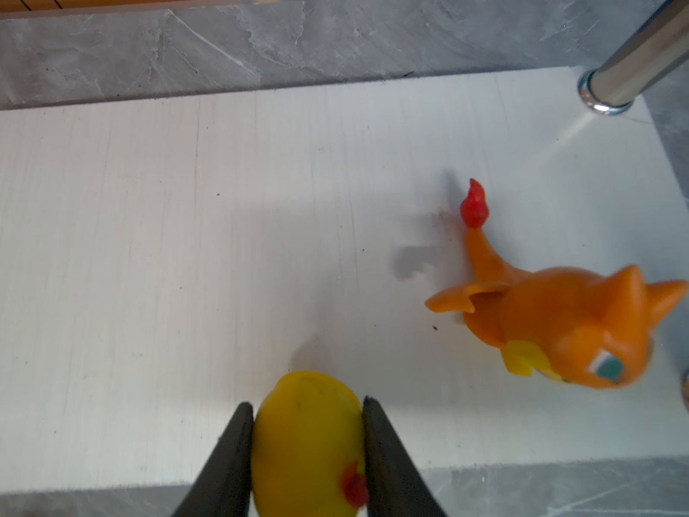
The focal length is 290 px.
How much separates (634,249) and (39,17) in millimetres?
515

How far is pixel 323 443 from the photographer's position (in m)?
0.08

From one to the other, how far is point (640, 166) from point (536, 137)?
55mm

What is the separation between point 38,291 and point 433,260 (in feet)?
0.69

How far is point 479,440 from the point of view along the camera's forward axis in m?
0.14

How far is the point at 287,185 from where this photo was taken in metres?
0.16

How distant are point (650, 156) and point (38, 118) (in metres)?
0.36

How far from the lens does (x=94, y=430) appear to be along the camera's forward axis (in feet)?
0.41

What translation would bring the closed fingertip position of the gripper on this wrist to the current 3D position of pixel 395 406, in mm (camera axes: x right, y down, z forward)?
(36, 17, 47)

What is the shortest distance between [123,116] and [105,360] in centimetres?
13.6

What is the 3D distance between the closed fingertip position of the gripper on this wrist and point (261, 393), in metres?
0.05

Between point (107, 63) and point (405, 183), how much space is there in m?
0.30

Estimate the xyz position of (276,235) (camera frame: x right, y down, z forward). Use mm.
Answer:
(-38, -12, 155)

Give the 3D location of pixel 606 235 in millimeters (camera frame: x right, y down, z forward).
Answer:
(135, -12, 171)

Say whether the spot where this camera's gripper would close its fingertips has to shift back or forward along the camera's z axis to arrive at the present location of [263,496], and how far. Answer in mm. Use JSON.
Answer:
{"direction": "back", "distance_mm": 18}

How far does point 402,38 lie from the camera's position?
10.84 inches

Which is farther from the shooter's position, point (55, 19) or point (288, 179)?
point (55, 19)

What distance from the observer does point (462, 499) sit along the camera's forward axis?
197 mm

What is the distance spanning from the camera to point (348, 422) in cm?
8.4

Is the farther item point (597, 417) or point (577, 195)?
point (577, 195)

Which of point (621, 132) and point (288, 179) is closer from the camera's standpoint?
point (288, 179)

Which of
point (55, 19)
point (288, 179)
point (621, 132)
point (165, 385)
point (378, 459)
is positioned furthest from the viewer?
point (55, 19)

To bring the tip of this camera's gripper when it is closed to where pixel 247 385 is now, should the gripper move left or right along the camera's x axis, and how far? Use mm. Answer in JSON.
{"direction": "left", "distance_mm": 34}

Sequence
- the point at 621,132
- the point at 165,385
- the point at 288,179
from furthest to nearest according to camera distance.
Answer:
the point at 621,132, the point at 288,179, the point at 165,385

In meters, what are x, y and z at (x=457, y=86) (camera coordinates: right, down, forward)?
(0.068, -0.099, 0.186)

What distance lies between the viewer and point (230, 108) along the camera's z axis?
0.17 m

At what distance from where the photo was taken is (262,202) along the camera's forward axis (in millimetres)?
158
